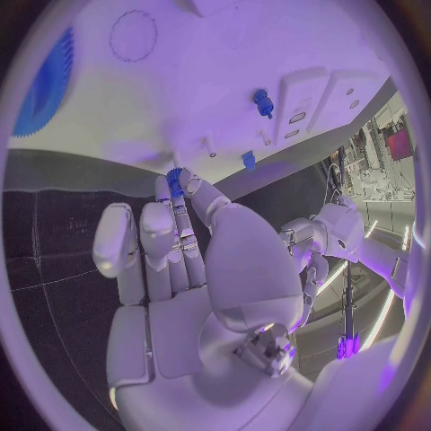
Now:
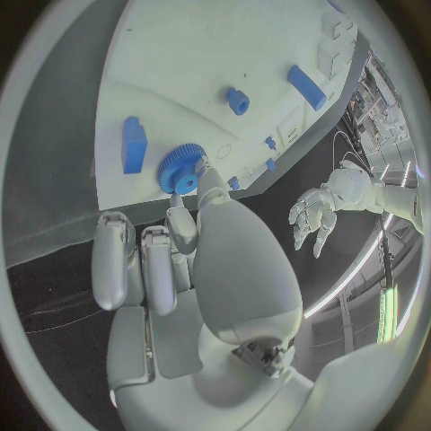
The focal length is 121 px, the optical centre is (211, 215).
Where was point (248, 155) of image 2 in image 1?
[213, 107]
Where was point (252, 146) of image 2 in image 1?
[226, 85]
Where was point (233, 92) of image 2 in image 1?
moved
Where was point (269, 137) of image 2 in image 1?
[264, 92]
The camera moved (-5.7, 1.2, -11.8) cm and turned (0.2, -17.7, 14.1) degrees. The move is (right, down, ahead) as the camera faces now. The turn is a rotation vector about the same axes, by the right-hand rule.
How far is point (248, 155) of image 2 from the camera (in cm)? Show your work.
In image 1: (213, 107)
Lens distortion: too large to triangulate
Estimated depth ≈ 20.5 cm
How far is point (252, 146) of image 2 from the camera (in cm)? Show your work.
In image 1: (226, 85)
Lens distortion: too large to triangulate
Estimated depth ≈ 18.5 cm
